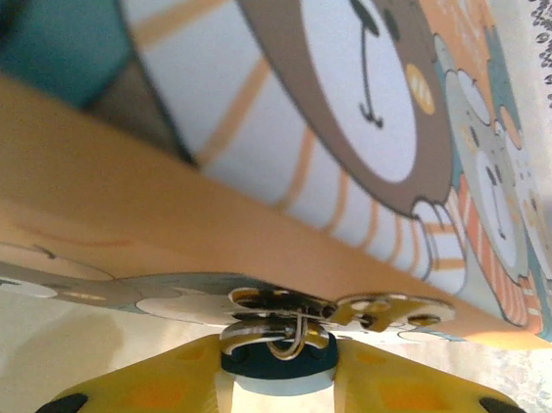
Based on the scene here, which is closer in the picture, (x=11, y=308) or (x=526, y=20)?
(x=11, y=308)

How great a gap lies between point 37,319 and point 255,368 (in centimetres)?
5.2

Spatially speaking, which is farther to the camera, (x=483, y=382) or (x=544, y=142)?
(x=544, y=142)

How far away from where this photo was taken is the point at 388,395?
68mm

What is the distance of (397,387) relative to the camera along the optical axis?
0.070 m

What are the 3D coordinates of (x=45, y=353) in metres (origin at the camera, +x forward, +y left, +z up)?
(0.087, 0.053, -0.034)

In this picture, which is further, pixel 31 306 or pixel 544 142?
pixel 544 142

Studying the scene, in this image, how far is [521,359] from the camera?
1.225 feet

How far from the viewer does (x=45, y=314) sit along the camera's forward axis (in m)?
0.089

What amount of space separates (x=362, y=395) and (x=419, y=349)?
0.176 metres

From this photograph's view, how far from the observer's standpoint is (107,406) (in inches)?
2.37

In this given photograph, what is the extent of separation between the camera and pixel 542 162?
0.559 metres

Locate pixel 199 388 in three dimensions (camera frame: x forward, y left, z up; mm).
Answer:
(66, 13, -32)

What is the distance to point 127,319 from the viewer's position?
102 mm

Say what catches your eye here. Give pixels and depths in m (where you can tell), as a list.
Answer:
- metal hasp [305, 306]
- silvery shackle [287, 344]
- padlock [267, 363]: 0.080 m

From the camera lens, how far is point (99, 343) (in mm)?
96

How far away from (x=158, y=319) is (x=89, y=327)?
0.73 inches
